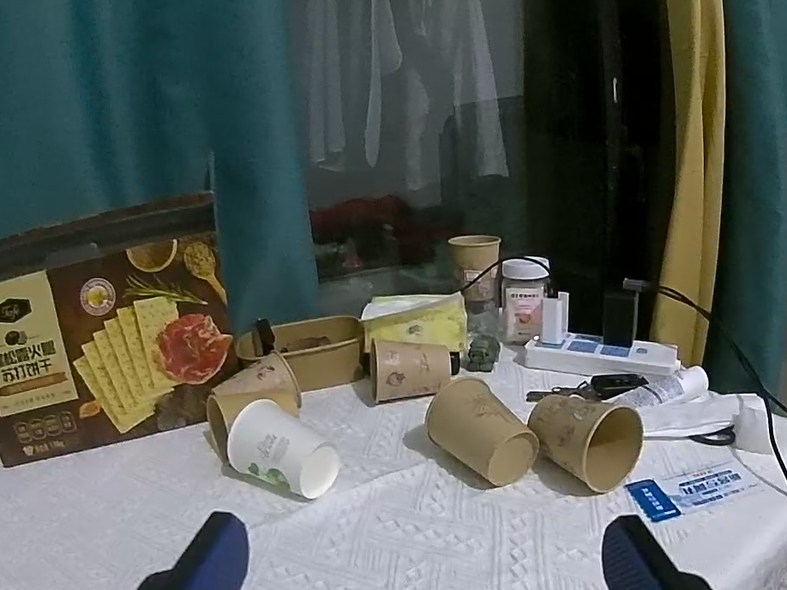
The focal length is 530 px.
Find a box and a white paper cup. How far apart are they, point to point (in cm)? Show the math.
Box: pixel (93, 328), depth: about 48.6 cm
White paper cup: pixel (273, 448), depth: about 42.2 cm
Offset in the image plane: about 25.7 cm
Depth offset = 48.6 - 42.2 = 6.4 cm
Distance = sqrt(offset in the image plane^2 + depth offset^2) = sqrt(25.7^2 + 6.4^2) = 26.5 cm
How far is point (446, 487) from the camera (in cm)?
44.1
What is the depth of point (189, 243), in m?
0.512
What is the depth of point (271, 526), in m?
0.404
